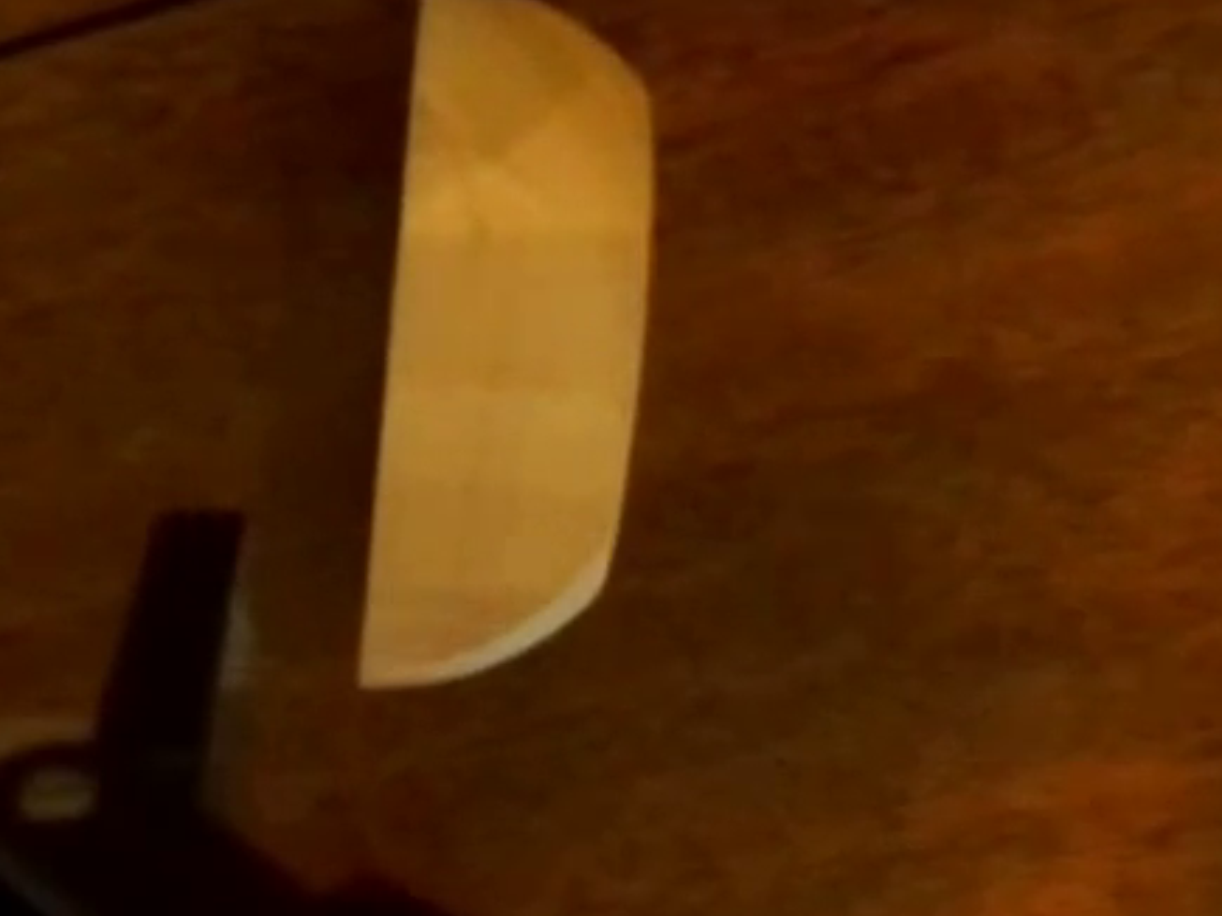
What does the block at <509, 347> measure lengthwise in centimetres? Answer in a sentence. The length of the block at <509, 347> is about 6.3 cm.
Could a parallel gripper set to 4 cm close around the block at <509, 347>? yes
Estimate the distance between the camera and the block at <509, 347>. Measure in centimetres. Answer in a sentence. The depth of the block at <509, 347> is 18.2 cm.
